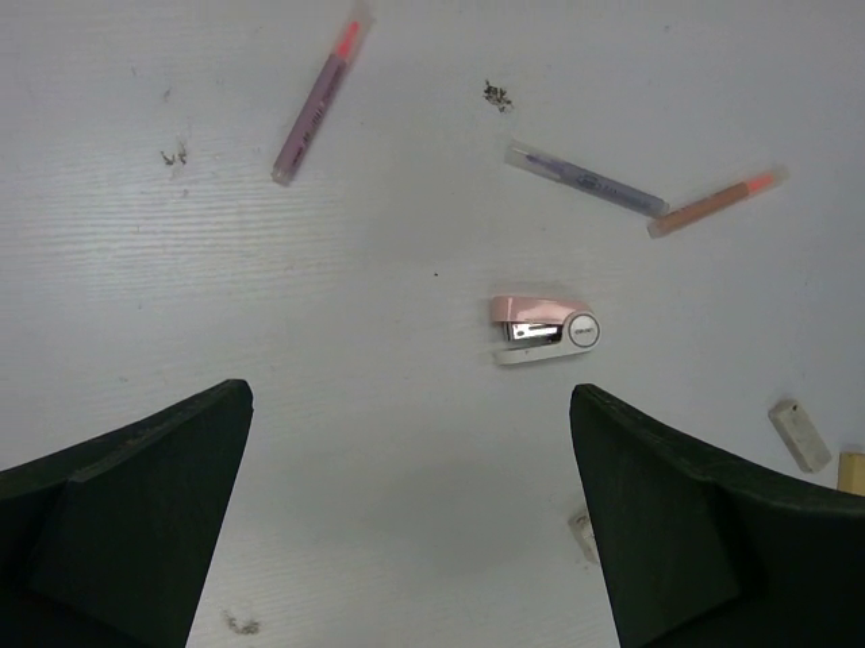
Query: Give me the range from the camera to the beige eraser @ [788, 417].
Result: Roughly 374 millimetres.
Query: Planning a pinch grasp on the beige eraser @ [788, 417]: how wide is it?
Result: Roughly 24 millimetres.
Query: Report the longest visible dimension of the beige eraser @ [788, 417].
Result: Roughly 58 millimetres.
Query: Using depth, how far is the orange pen @ [734, 195] from the beige eraser @ [788, 417]?
Result: Roughly 164 millimetres.
Query: What's the range from the camera to the orange pen @ [734, 195]?
Result: Roughly 372 millimetres.
